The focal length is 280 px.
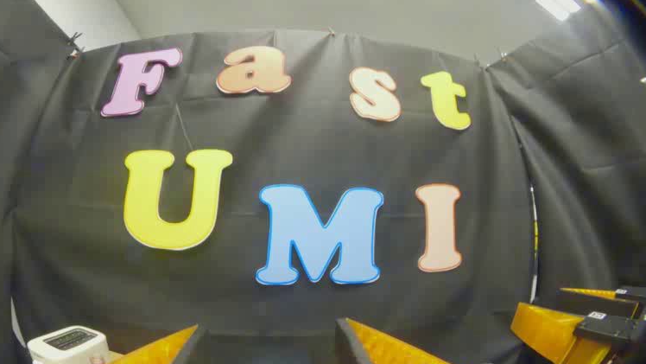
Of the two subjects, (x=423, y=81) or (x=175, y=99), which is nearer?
(x=175, y=99)

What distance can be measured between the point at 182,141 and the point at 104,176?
11.46 inches

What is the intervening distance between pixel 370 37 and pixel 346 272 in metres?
0.998

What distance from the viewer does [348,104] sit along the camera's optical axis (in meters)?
0.879

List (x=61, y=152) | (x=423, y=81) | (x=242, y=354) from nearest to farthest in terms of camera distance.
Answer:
(x=242, y=354) → (x=61, y=152) → (x=423, y=81)

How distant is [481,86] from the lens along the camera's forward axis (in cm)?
103.1

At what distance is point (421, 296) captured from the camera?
77.5 centimetres

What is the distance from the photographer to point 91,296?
56.6 cm

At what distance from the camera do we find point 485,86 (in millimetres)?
1013

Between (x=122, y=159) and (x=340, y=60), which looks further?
(x=340, y=60)

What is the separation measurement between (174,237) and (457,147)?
1001 millimetres

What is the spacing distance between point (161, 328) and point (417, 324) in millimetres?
805

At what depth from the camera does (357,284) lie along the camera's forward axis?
0.755 meters

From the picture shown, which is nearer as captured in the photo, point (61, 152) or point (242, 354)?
point (242, 354)

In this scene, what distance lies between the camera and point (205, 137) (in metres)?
0.762

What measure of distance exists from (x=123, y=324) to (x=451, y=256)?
108.8 centimetres

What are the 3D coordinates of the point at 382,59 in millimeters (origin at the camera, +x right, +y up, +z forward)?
(250, 536, 962)

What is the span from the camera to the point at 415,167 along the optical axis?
88.1 centimetres

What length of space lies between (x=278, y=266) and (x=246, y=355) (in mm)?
294

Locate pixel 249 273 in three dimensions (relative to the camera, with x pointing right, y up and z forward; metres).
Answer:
(-0.198, -0.287, 0.703)

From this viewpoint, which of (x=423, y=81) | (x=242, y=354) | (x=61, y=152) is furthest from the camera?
(x=423, y=81)

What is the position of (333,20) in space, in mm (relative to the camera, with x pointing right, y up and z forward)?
(183, 1629, 2074)

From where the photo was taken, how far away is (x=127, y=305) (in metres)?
0.594
